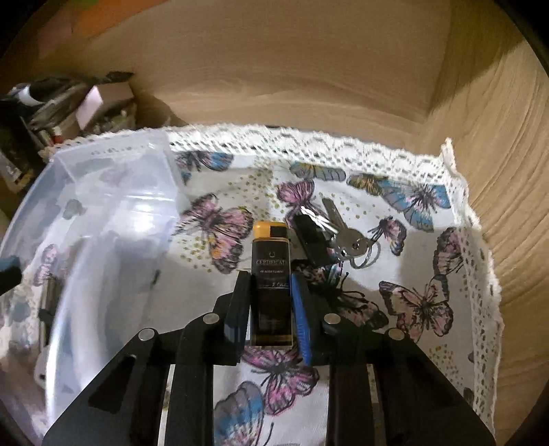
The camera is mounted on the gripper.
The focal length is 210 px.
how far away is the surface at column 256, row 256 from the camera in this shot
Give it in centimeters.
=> Around 11.8 cm.
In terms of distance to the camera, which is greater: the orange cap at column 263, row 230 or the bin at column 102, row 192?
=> The bin is the more distant one.
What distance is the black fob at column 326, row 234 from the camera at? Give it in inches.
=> About 6.2 in.
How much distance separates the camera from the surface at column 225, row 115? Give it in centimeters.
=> Approximately 26.3 cm.
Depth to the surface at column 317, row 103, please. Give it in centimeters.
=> Approximately 23.1 cm.
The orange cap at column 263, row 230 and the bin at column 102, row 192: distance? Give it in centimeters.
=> Best guess: 20.2 cm.
